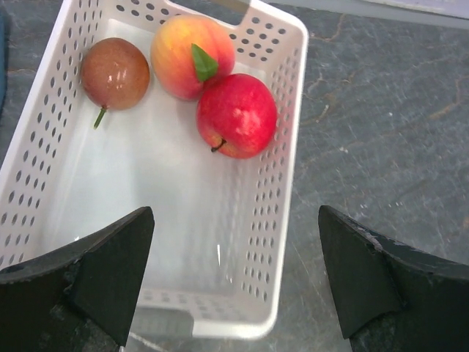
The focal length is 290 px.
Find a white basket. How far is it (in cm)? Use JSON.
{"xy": [283, 183], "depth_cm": 25.2}
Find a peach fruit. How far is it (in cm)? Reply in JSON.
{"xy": [189, 55], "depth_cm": 24.9}
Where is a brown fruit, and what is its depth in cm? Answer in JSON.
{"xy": [115, 72], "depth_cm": 25.0}
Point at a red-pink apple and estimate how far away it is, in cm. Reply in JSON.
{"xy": [236, 115], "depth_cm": 25.2}
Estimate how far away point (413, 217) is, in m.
0.39
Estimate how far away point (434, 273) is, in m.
0.06
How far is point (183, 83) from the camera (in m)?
0.27
